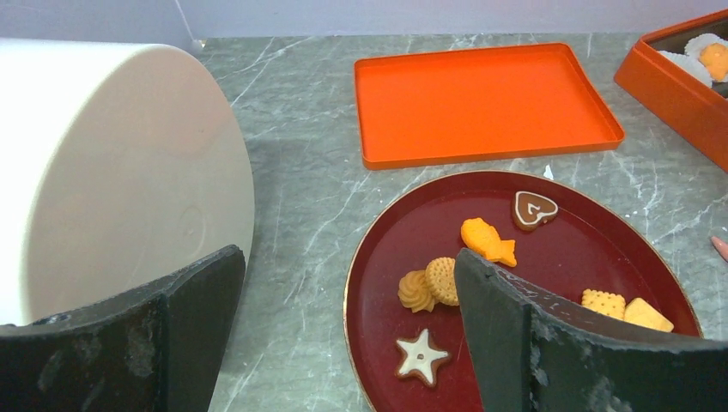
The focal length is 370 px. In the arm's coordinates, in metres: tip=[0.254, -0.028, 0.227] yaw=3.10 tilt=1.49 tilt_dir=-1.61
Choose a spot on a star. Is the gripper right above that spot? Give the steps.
Star: pixel (423, 356)
Where the gripper would land: (363, 363)
Offset right in the image ~ 0.052 m
Offset up in the image ~ 0.005 m
Image right, in the arm's axes = (cos(yaw), sin(yaw)) = (cos(3.10), sin(3.10)) = (-0.999, 0.042)
Image up, in the arm's axes = (-sin(yaw), cos(yaw)) = (-0.042, -0.999)
Move = offset right * image right + offset up * image up = 0.052 * (-0.999, 0.042) + 0.005 * (-0.042, -0.999) = (-0.052, -0.003) m
Goal = tip + move = (0.254, -0.028) + (-0.052, -0.003) = (0.202, -0.031) m
Length of the move = sqrt((-0.052)**2 + (-0.003)**2) = 0.052 m
Lined up (within 0.02 m)? 0.052 >= 0.02, so no
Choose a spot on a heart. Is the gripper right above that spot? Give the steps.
Heart: pixel (534, 208)
Where the gripper would land: (363, 363)
Offset right in the image ~ 0.181 m
Offset up in the image ~ 0.156 m
Image right, in the arm's axes = (cos(yaw), sin(yaw)) = (cos(3.10), sin(3.10)) = (-0.999, 0.042)
Image up, in the arm's axes = (-sin(yaw), cos(yaw)) = (-0.042, -0.999)
Move = offset right * image right + offset up * image up = 0.181 * (-0.999, 0.042) + 0.156 * (-0.042, -0.999) = (-0.187, -0.148) m
Goal = tip + move = (0.254, -0.028) + (-0.187, -0.148) = (0.067, -0.176) m
Length of the move = sqrt((-0.187)**2 + (-0.148)**2) = 0.238 m
Lined up (within 0.02 m)? 0.238 >= 0.02, so no
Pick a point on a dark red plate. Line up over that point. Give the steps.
Dark red plate: pixel (585, 252)
Where the gripper would land: (363, 363)
Offset right in the image ~ 0.225 m
Offset up in the image ~ 0.107 m
Image right, in the arm's axes = (cos(yaw), sin(yaw)) = (cos(3.10), sin(3.10)) = (-0.999, 0.042)
Image up, in the arm's axes = (-sin(yaw), cos(yaw)) = (-0.042, -0.999)
Move = offset right * image right + offset up * image up = 0.225 * (-0.999, 0.042) + 0.107 * (-0.042, -0.999) = (-0.229, -0.097) m
Goal = tip + move = (0.254, -0.028) + (-0.229, -0.097) = (0.025, -0.125) m
Length of the move = sqrt((-0.229)**2 + (-0.097)**2) = 0.249 m
Lined up before the move (within 0.02 m)? 0.249 >= 0.02, so no
